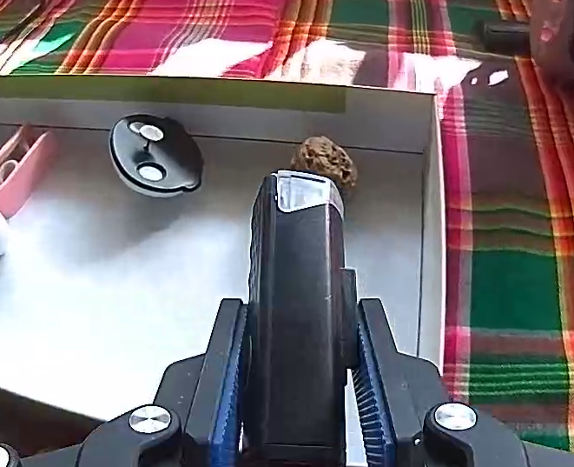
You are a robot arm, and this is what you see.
How much distance separates the camera from the surface at (x=328, y=453)?
Answer:
0.095 m.
Estimate the distance that separates the surface at (x=525, y=324) and the surface at (x=328, y=453).
Answer:
0.117 m.
Please determine whether the surface at (x=254, y=390) is closer to the camera than the surface at (x=432, y=110). Write 1 for yes and 0 for no.
Answer:
1
The surface at (x=432, y=110) and the surface at (x=243, y=276): distance?
Answer:
0.100 m.
Is the surface at (x=243, y=276) nearer to the point the photo was taken from than the surface at (x=238, y=327)? Write 1 for yes and 0 for no.
Answer:
0
How far does the camera sit from the surface at (x=525, y=324)?
Answer:
0.181 m.
What distance separates the surface at (x=502, y=230) from the camera?
Answer:
0.206 m.
Between the surface at (x=502, y=230) and the surface at (x=254, y=390), how far is it?
Answer:
0.144 m.
